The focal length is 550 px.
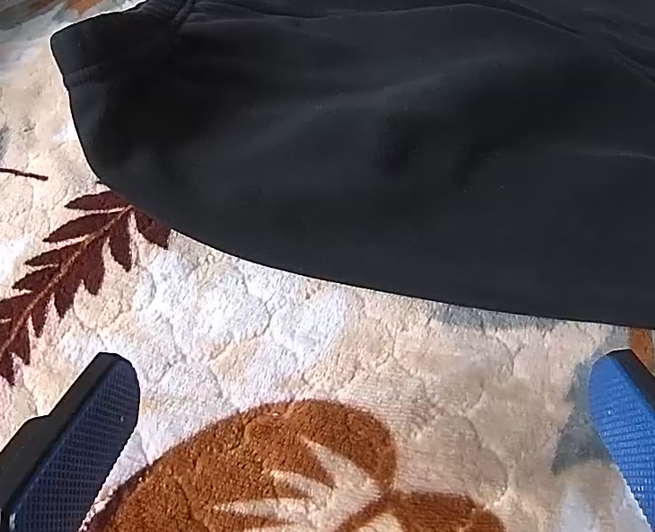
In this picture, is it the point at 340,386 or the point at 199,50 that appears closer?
the point at 340,386

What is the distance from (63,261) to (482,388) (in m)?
0.171

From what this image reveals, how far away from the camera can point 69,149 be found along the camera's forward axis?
24.5 cm

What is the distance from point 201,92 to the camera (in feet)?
0.813

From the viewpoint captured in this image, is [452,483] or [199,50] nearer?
[452,483]

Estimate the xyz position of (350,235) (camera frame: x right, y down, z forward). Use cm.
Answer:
(0.9, -1.1, 21.1)

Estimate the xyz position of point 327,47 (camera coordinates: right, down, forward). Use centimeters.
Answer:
(-0.1, -10.7, 25.9)

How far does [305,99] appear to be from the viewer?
245mm

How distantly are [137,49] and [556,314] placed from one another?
0.702ft

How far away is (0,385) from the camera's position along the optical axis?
0.609ft

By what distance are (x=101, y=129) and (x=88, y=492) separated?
169mm

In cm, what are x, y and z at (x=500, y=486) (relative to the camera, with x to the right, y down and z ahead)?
(5.6, 7.5, 17.0)

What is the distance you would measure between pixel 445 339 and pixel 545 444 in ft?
0.175

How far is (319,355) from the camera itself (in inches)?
7.72

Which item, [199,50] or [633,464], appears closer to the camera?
[633,464]

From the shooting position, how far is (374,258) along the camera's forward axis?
8.19 inches

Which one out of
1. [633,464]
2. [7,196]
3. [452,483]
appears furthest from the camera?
[7,196]

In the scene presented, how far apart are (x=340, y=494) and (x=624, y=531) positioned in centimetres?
9.9

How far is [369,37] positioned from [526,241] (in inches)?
5.05

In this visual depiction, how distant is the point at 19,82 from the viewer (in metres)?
0.272

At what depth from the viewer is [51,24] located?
30.1 centimetres

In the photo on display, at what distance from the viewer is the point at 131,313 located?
8.01 inches

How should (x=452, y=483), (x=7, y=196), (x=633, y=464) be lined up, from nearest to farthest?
(x=633, y=464)
(x=452, y=483)
(x=7, y=196)
